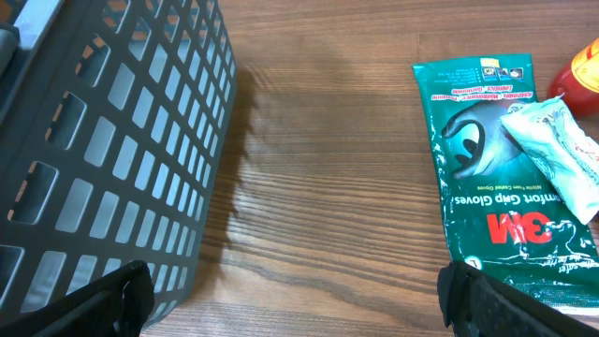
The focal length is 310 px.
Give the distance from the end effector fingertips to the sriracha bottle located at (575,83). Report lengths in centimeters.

39.2 cm

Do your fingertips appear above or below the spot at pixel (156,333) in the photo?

above

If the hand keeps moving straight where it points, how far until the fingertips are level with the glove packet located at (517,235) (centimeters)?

17.1 cm

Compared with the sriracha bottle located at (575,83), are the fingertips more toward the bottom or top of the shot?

bottom

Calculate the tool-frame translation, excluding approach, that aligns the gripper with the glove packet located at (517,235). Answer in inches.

right 8.5 in; down 4.7 in

